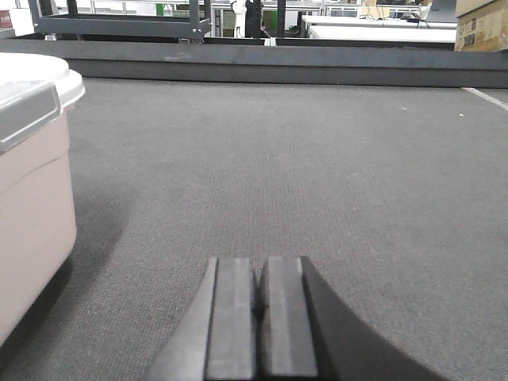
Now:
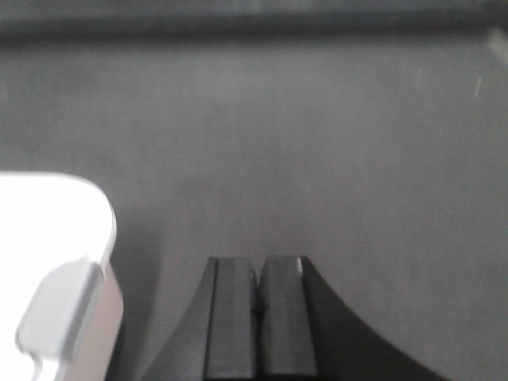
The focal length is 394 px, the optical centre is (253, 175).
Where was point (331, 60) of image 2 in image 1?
[320, 96]
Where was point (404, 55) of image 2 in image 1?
[390, 95]
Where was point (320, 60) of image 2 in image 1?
[309, 95]
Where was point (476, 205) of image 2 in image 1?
[478, 187]
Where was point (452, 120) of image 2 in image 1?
[442, 133]
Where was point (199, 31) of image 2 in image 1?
[195, 71]
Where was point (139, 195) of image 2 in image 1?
[113, 171]
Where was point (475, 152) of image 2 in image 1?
[469, 153]
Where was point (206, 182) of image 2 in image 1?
[188, 165]
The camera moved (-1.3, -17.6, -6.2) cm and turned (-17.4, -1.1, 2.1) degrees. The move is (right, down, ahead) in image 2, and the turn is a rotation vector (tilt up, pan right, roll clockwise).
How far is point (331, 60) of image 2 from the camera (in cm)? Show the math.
Same point in image 1: (320, 96)
Lens distortion: small
Corrected for the turn = (320, 96) rotated by (17.4, 1.1, -2.1) degrees = (331, -45)
Parallax in y = -45 - 60 = -105 px
Pixels from centre = -45 - 175 = -220 px
Depth = (focal length × move down - pixels from centre × move ahead) / parallax = (394 × (-17.6) - (-220) × (-6.2)) / (-105) = (-6934.4 - 1364) / (-105) = -8298.4 / (-105) = 79.0 cm
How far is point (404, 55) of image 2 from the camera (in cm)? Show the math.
Same point in image 1: (390, 95)
Lens distortion: small
Corrected for the turn = (390, 95) rotated by (17.4, 1.1, -2.1) degrees = (410, -50)
Parallax in y = -50 - 55 = -105 px
Pixels from centre = -50 - 175 = -225 px
Depth = (focal length × move down - pixels from centre × move ahead) / parallax = (394 × (-17.6) - (-225) × (-6.2)) / (-105) = (-6934.4 - 1395) / (-105) = -8329.4 / (-105) = 79.3 cm
